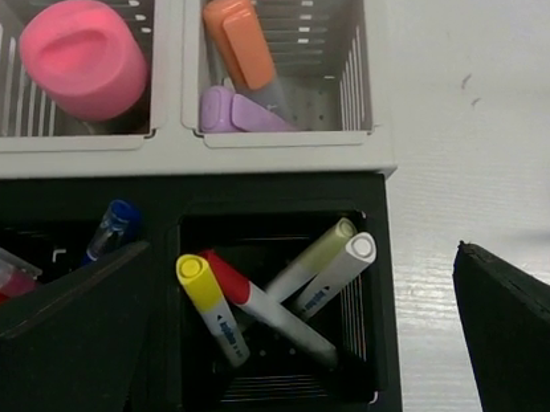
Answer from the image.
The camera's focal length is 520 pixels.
Please estimate how far the spot at pixel [472, 288] lies from the spot at pixel [236, 44]. I need it in cm. Round it. 16 centimetres
Which object has the greater depth, the spot at pixel [312, 354] or the spot at pixel [472, 288]? the spot at pixel [312, 354]
Can you see whether the spot at pixel [60, 190] or the spot at pixel [301, 53] is farther from the camera? the spot at pixel [301, 53]
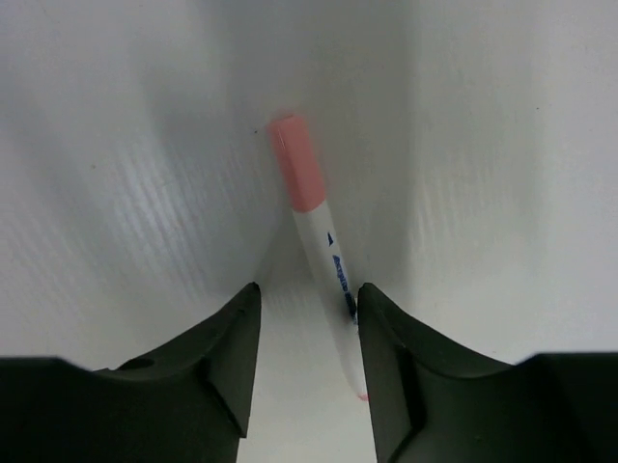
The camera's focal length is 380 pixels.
Please estimate how far the spot at pixel [42, 223] lies from the spot at pixel [221, 22]. I need it in cm. Round it. 10 centimetres
Can you see whether the spot at pixel [376, 76] or the spot at pixel [52, 276] is farther from the camera? the spot at pixel [52, 276]
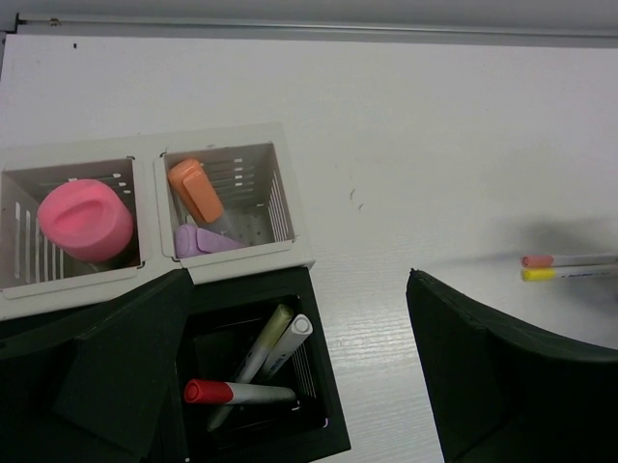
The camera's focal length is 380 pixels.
Please estimate how far the spot at pixel [588, 336] lies from the spot at pixel [584, 306]. I need it in cm. Round it. 3 centimetres
Can you see whether the spot at pixel [279, 50] or the spot at pixel [473, 406] is farther from the camera? the spot at pixel [279, 50]
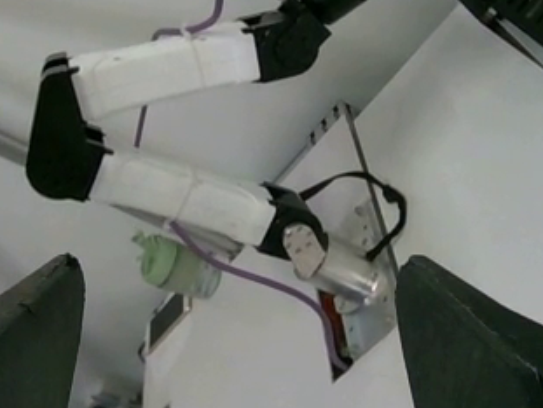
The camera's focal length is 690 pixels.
Please estimate how far the spot at pixel [376, 51] lies from the spot at pixel [498, 267]. I need it in cm. Round it. 48 centimetres
Can you see whether the spot at pixel [53, 344] or the spot at pixel [426, 208] is farther from the camera? the spot at pixel [426, 208]
